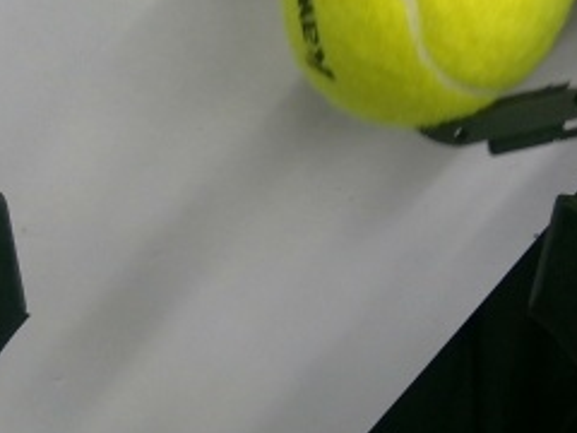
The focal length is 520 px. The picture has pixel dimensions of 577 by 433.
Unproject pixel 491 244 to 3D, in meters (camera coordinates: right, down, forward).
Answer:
(0.082, 0.011, 0.217)

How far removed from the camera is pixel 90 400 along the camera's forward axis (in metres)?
0.20

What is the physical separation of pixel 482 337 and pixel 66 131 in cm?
20.2

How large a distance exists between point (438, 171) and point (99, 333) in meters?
0.15

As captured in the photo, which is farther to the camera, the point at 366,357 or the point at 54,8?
the point at 366,357

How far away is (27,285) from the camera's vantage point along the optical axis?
187 mm

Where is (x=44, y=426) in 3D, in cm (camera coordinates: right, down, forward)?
(-9.6, 8.2, 19.4)

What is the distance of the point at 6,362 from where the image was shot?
18.9 centimetres

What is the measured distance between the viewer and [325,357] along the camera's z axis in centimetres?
21.0

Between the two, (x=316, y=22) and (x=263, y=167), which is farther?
(x=263, y=167)

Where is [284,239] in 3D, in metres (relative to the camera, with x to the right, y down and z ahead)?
(-0.002, 0.009, 0.202)

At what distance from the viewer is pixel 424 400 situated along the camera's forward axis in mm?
238

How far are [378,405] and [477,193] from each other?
0.313 feet

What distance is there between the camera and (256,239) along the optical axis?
20.0 cm

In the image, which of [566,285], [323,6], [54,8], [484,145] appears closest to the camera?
[566,285]

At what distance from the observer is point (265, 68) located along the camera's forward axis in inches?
7.63

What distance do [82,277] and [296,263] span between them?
8.1 centimetres

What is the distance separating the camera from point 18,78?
17.9 cm

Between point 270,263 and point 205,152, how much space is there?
4.9cm

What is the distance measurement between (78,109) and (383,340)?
14.7 cm

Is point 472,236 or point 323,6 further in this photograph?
point 472,236

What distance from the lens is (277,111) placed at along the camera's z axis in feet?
0.64

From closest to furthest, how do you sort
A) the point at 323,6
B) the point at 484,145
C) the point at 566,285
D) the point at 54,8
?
the point at 566,285
the point at 323,6
the point at 54,8
the point at 484,145
